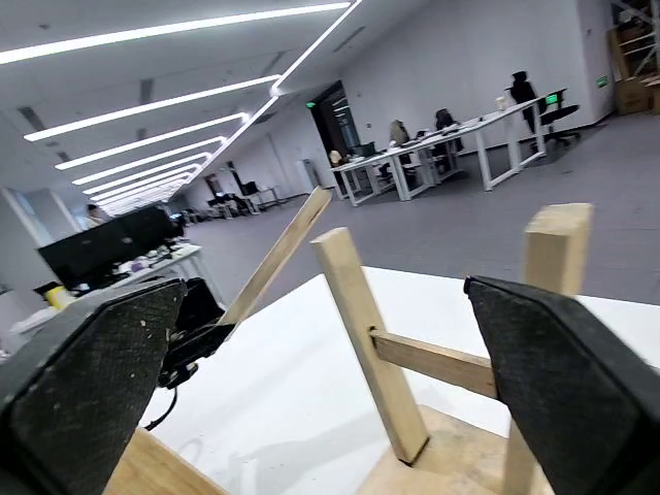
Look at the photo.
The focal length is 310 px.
Find the depth of pixel (386, 403).
about 26.5 cm
What's the distance to pixel (504, 294) from the camera position?
about 7.8 cm
Give an estimate of the distance between pixel (638, 329) and pixel (504, 294).
about 41.0 cm
